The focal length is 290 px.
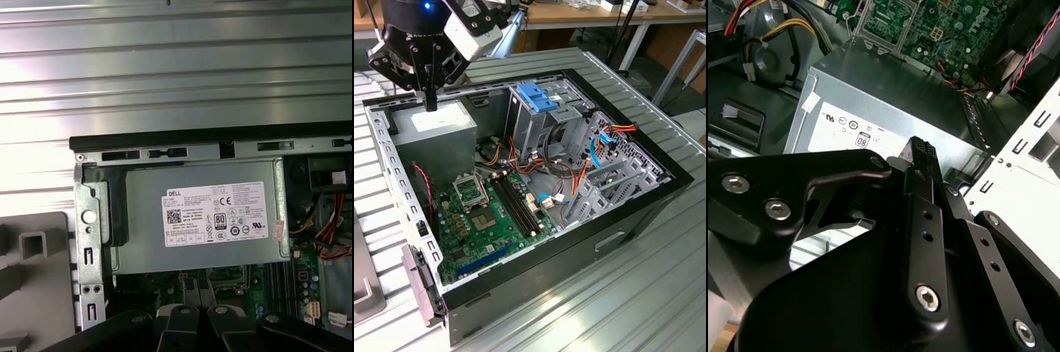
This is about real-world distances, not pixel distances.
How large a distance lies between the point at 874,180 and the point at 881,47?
0.22 m

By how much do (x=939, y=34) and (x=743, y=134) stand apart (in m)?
0.20

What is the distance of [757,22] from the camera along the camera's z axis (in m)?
0.32

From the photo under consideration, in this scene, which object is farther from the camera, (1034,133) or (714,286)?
(1034,133)

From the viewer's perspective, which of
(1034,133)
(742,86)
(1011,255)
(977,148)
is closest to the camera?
(1011,255)

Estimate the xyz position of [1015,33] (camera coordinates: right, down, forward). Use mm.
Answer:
(97, -106, 207)

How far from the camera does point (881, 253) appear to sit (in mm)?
82

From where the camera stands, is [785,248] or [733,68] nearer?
[785,248]

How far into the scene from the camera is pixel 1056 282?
0.09 metres

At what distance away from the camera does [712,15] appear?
0.931 ft

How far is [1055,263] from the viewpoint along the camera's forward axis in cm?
48.0

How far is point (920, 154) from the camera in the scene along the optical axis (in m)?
0.15

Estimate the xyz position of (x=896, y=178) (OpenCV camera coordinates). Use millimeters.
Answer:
(5, 1, 119)

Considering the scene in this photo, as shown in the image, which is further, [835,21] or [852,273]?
[835,21]

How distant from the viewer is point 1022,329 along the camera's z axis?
0.208 feet

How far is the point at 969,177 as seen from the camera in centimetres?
21.9

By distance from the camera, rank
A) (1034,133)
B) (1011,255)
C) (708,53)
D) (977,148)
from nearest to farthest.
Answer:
(1011,255), (1034,133), (977,148), (708,53)

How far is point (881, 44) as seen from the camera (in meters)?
0.29

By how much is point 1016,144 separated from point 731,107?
20.3 centimetres

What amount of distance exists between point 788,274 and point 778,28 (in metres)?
0.26

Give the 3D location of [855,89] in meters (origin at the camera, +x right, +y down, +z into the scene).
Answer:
(-0.019, -0.058, 0.196)

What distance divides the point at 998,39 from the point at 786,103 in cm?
23.6
